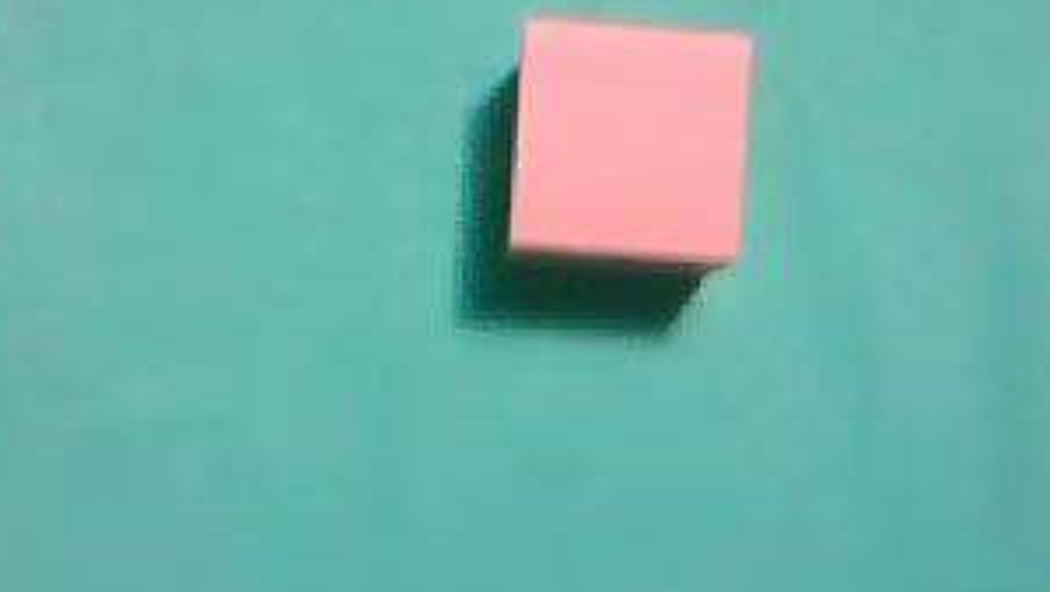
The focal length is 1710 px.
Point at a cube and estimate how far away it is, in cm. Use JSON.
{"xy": [631, 110], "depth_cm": 22.7}
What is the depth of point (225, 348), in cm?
25.4
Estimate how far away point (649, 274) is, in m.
0.26
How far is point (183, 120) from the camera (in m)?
0.26
